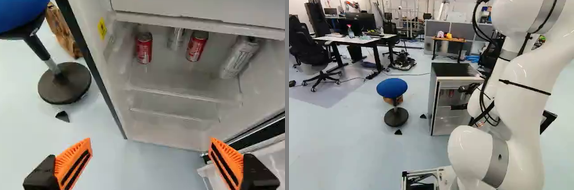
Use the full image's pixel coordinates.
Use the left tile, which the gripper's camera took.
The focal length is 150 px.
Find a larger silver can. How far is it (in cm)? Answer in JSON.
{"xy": [240, 57], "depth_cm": 43.4}
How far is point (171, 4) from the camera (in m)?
0.259
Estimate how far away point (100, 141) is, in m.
0.805
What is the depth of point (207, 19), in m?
0.281
